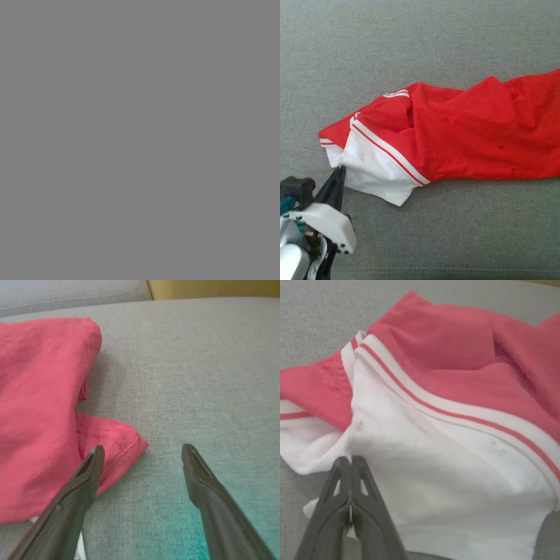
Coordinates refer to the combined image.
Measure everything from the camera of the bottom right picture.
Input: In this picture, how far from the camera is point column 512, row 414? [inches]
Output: Roughly 5.7 in
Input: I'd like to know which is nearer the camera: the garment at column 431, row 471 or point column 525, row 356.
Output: The garment at column 431, row 471
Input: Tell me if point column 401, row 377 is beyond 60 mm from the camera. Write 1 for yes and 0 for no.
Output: 1
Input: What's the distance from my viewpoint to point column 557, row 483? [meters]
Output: Roughly 0.141 m
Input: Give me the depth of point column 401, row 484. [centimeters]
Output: Roughly 11.6 cm
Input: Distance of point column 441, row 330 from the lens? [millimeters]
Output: Roughly 159 mm
